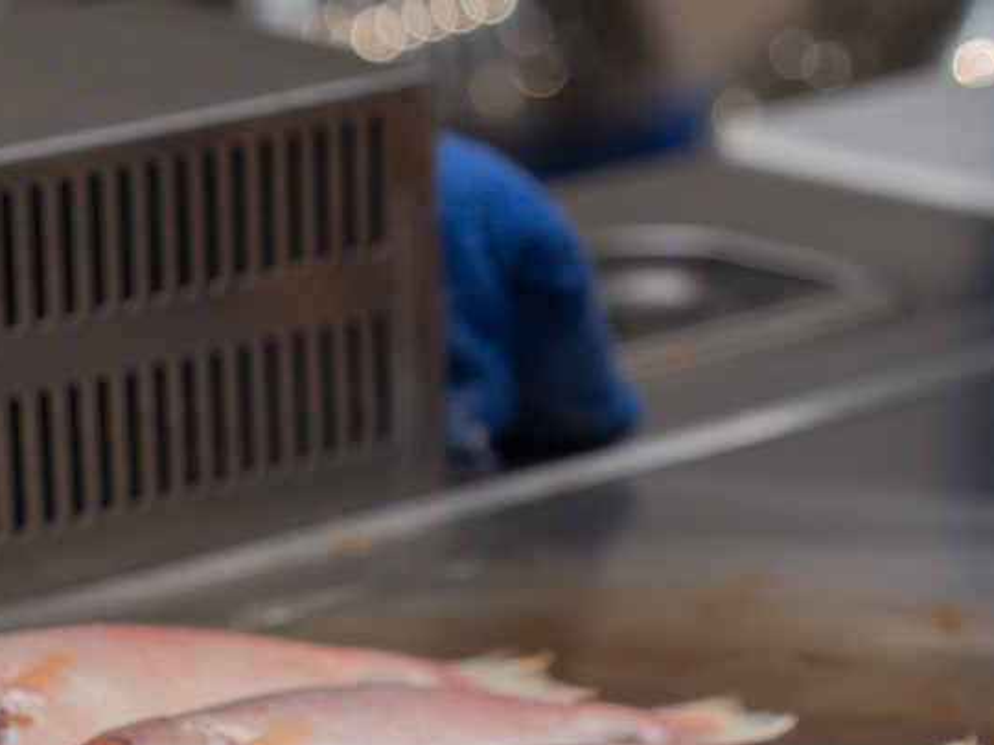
Input: Please determine how far apart the blue cloth at (518, 313) and the spot at pixel (586, 576) are. Tell me briefly.
Output: approx 0.14 m
Input: Please determine how far apart the spot at pixel (374, 411) and the spot at pixel (836, 400) are. Tell me briefly.
Output: approx 0.23 m
Input: Estimate how far from the lens the blue cloth at (518, 313) is. Tell me briefly.
Output: 1.45 m from the camera.
Input: distance camera the spot at pixel (836, 400)
Answer in a sentence.
Output: I'd estimate 1.53 m.
Input: Tell me if the spot at pixel (586, 576) is beyond 2 m from the camera. True or false?
Output: False
Input: Let me know the depth of the spot at pixel (199, 337). Answer in a sentence.
Output: That's 1.34 m.
Input: Judge whether the spot at pixel (374, 411) lies more than 3.3 m away from the camera. True or false?
Output: False
